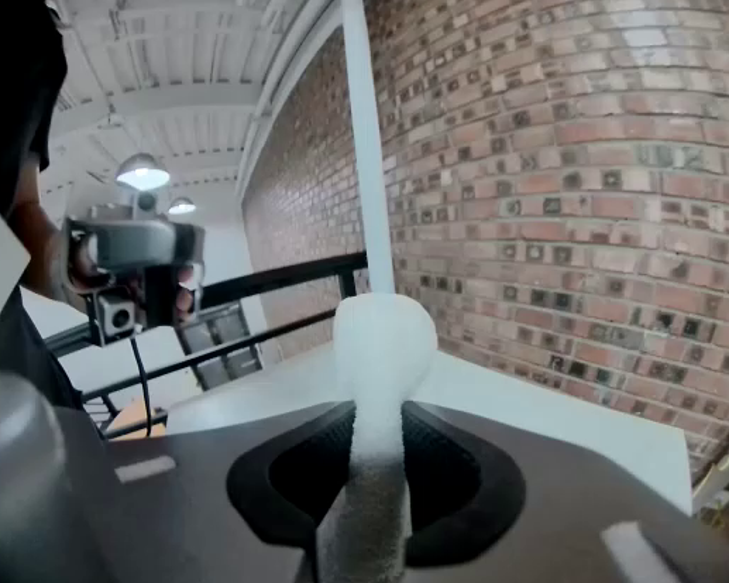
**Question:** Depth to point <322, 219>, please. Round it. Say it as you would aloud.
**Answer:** Fifty-four inches

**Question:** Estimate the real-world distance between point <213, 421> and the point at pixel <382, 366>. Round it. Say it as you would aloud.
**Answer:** Seventeen inches

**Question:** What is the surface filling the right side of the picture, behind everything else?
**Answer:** A brick wall

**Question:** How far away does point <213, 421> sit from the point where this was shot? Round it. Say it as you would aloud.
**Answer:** Thirteen inches

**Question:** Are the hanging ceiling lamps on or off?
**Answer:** On

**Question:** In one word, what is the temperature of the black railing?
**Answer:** Unknown

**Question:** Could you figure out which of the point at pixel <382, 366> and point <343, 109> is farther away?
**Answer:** Point <343, 109>

